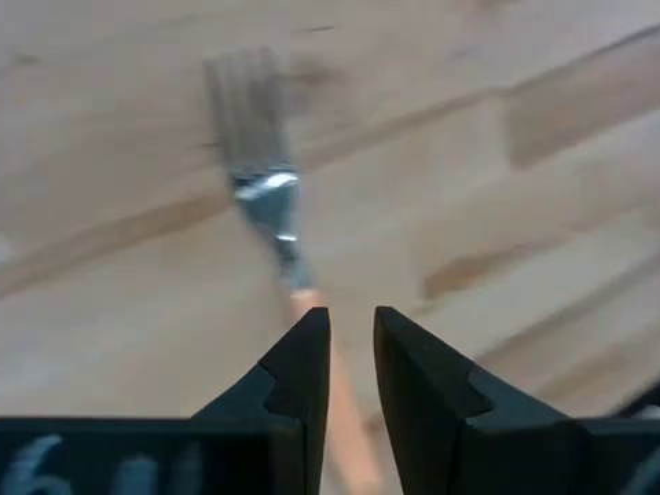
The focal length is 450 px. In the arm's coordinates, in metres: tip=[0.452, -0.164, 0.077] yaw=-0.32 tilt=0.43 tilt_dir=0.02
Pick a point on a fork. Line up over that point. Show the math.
Fork: pixel (239, 73)
Going straight down, the gripper lands at: (259, 259)
Offset right in the image ≈ -0.006 m
Offset up in the image ≈ 0.073 m
Image right, in the arm's axes = (cos(yaw), sin(yaw)) = (cos(-0.32), sin(-0.32)) = (0.949, -0.315)
Image up, in the arm's axes = (-sin(yaw), cos(yaw)) = (0.315, 0.949)
Move = offset right × image right + offset up × image up = -0.006 × (0.949, -0.315) + 0.073 × (0.315, 0.949) = (0.017, 0.071) m
Target = tip + move = (0.452, -0.164) + (0.017, 0.071) = (0.469, -0.093) m
Length of the move = √(0.017² + 0.071²) = 0.073 m
Lined up before moving (within 0.02 m)? 0.073 ≥ 0.02, so no
